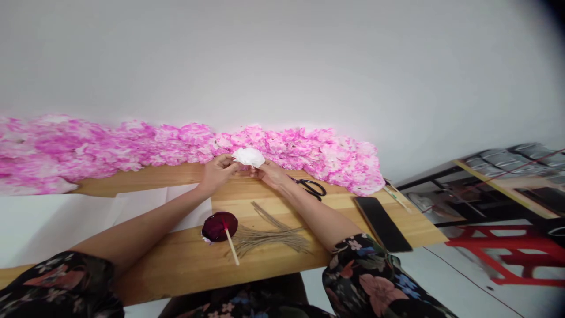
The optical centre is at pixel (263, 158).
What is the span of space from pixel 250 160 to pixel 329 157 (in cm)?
24.0

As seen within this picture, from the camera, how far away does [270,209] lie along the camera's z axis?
34.1cm

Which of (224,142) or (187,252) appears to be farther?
(224,142)

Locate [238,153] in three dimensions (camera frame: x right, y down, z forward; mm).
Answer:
(-56, -15, 309)

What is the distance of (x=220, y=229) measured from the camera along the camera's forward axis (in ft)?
0.887

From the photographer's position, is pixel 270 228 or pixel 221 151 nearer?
pixel 270 228

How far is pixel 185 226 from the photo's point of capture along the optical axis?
0.289 metres

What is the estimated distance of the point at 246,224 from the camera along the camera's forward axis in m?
0.310

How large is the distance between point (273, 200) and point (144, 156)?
0.361m

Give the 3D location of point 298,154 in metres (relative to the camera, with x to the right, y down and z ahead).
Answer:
(0.105, -0.017, 0.422)

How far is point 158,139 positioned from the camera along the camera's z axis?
12.93 inches

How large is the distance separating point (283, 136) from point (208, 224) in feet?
1.039

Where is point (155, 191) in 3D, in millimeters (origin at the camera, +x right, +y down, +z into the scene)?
(-250, 102, 320)

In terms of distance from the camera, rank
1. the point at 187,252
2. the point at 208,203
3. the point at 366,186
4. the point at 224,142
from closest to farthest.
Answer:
the point at 187,252
the point at 208,203
the point at 224,142
the point at 366,186

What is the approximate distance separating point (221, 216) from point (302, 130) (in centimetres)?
33.5

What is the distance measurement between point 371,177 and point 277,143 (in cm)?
32.8

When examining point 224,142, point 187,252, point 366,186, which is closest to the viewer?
point 187,252

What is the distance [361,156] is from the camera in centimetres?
44.5

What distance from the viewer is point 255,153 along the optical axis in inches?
12.41

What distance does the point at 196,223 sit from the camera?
0.966ft

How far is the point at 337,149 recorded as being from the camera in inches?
15.35

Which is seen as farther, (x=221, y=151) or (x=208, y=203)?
(x=221, y=151)

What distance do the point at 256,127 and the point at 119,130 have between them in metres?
0.304
